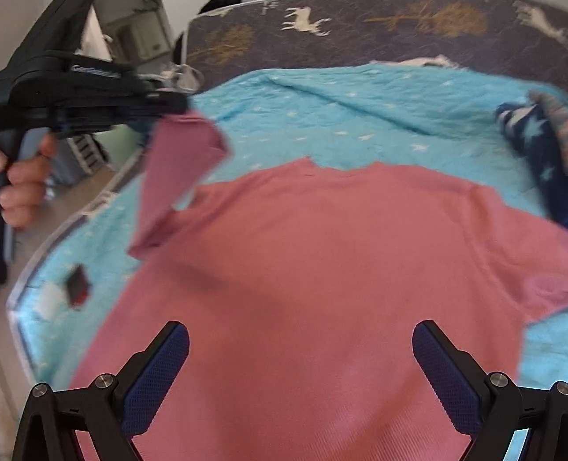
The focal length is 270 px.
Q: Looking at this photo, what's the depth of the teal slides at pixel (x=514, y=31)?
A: I can't find the teal slides in this picture.
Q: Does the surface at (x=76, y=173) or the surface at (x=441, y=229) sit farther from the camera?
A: The surface at (x=76, y=173)
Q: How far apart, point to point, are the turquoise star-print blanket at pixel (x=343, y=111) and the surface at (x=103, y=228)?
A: About 73.4 centimeters
